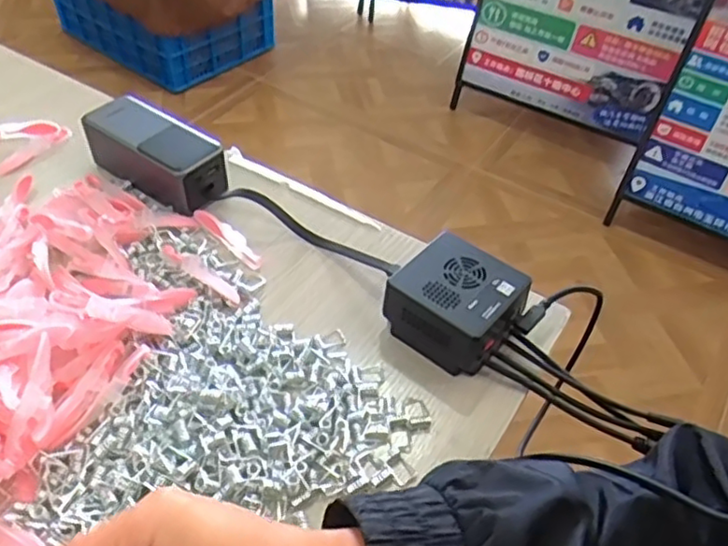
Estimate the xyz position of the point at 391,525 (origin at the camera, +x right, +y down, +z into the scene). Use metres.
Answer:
(0.012, 0.114, 0.287)

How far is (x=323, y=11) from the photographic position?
2.41m

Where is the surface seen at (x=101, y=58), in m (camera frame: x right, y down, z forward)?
(-0.830, -0.678, 2.011)

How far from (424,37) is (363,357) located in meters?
2.21

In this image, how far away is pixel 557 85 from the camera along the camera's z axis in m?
1.88

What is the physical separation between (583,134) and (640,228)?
0.40m

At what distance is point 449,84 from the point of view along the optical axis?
1.98 m

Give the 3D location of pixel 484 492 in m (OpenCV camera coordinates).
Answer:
(0.059, 0.108, 0.312)

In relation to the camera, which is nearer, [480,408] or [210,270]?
[480,408]

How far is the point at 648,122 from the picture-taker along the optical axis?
1.82m

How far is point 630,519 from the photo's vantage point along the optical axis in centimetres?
30.4

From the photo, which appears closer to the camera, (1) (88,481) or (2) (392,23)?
(1) (88,481)

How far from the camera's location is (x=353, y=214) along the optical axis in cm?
55.9

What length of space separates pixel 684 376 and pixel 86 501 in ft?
4.41

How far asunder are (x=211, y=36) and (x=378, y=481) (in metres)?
1.75

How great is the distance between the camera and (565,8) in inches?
72.28

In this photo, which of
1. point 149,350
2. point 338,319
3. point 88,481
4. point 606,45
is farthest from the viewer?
point 606,45

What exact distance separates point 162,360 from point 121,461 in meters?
0.07

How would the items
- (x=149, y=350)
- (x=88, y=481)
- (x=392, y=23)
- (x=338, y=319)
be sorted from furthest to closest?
(x=392, y=23) → (x=338, y=319) → (x=149, y=350) → (x=88, y=481)

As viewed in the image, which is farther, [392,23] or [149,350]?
[392,23]

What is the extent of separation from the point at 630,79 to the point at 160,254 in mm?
1780

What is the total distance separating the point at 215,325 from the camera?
17.73 inches

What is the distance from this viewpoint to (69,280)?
466mm
